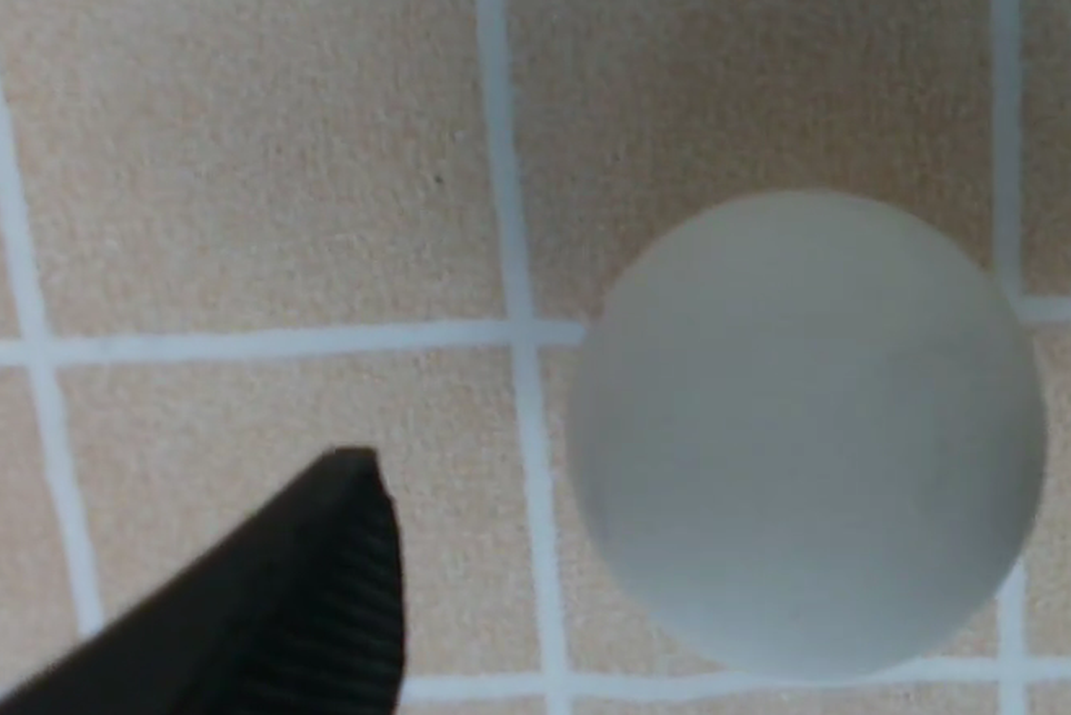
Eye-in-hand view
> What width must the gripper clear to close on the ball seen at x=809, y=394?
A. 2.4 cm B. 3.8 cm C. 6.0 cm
B.
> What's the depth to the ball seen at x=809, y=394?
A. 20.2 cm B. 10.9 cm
B.
